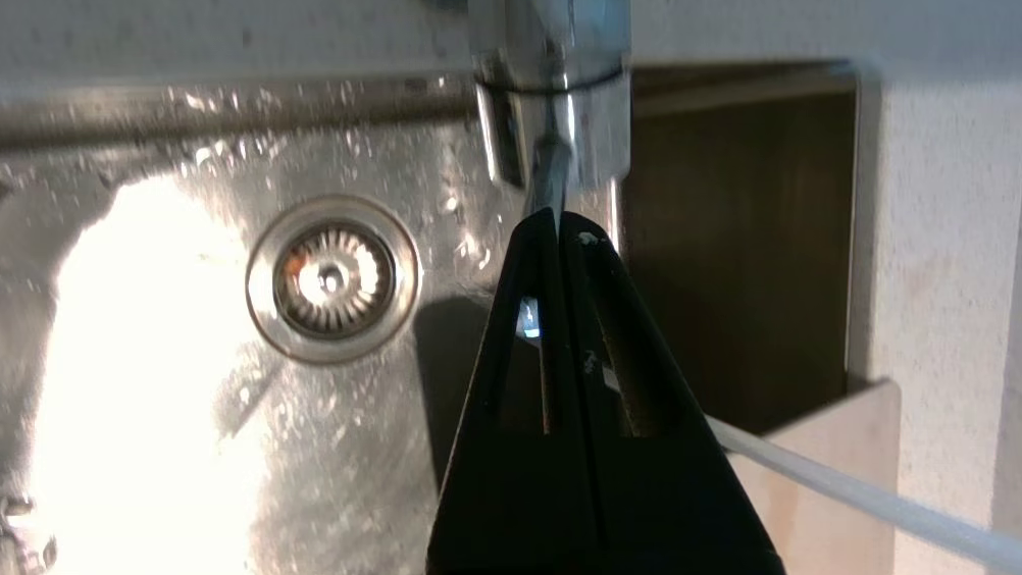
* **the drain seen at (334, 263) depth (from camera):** 46.0 centimetres.
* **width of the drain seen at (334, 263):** 11.8 centimetres.
